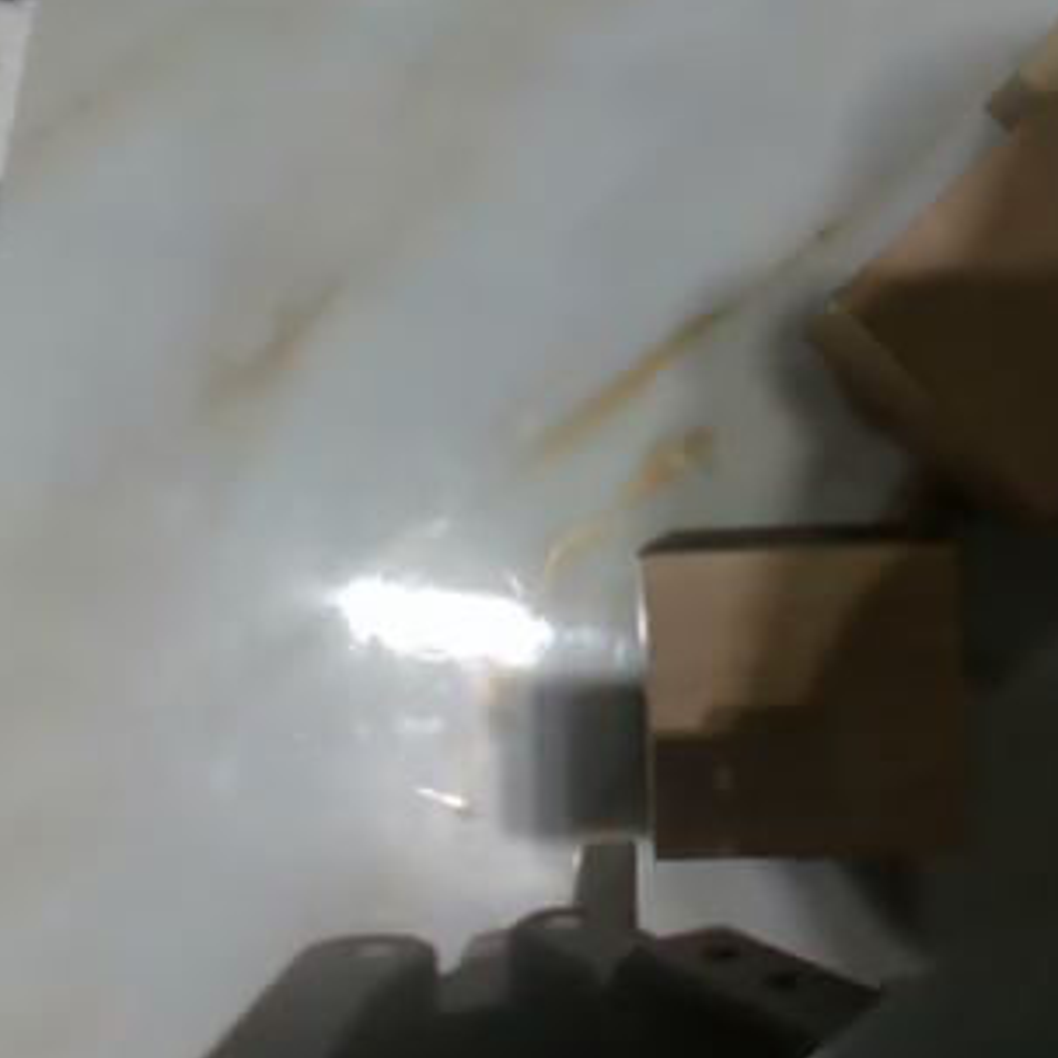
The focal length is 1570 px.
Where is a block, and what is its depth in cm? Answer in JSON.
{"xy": [804, 675], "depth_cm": 24.1}
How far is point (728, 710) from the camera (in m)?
0.241
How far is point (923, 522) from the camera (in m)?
0.289
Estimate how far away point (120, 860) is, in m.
0.286
